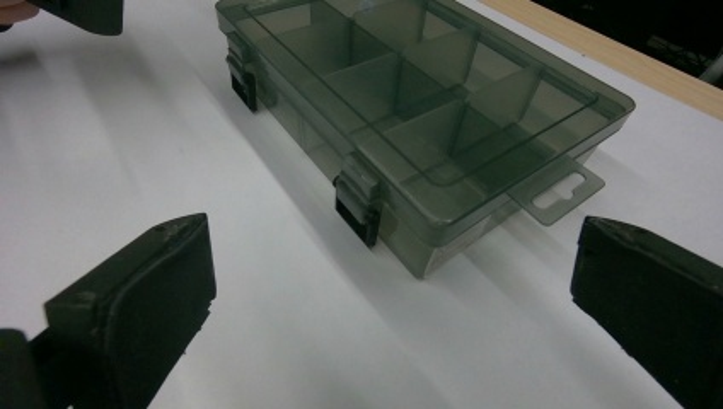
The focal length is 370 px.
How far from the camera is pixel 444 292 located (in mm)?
160

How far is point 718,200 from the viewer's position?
0.202 m

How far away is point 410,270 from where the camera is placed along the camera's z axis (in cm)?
16.4

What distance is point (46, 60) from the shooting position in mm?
251

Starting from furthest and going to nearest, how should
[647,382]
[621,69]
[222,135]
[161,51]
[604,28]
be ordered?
1. [604,28]
2. [621,69]
3. [161,51]
4. [222,135]
5. [647,382]

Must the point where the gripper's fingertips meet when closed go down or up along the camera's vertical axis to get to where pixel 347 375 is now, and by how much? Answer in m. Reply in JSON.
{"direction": "down", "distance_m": 0.057}

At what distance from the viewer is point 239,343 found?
0.466 ft

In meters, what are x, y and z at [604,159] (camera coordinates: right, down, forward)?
(0.145, -0.026, 0.218)

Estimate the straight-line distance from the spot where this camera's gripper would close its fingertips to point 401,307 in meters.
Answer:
0.057

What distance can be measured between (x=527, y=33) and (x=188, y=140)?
11.16 inches

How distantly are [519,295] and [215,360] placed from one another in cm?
12.7

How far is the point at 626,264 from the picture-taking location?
75 mm

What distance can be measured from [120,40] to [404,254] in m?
0.267

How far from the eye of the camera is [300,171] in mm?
200

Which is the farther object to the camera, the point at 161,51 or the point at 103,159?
the point at 161,51

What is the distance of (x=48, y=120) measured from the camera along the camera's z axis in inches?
8.45

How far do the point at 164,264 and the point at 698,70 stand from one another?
205.9 cm

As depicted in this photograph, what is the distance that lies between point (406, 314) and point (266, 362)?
58 millimetres

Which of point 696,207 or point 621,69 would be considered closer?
point 696,207

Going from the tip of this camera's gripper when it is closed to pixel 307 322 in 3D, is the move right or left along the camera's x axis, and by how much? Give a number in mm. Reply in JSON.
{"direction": "left", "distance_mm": 30}

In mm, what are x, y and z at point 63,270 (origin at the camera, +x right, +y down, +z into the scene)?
(-127, 28, 157)

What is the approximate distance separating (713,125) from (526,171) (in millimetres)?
198

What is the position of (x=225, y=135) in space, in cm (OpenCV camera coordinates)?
(-7.8, -4.0, 21.4)

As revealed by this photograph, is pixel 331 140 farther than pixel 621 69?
No

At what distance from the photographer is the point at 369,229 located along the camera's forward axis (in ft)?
0.515

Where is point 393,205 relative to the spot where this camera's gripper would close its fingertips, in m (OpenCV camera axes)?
(0.004, -0.006, 0.029)

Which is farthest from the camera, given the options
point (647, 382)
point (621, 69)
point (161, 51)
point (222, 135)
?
point (621, 69)
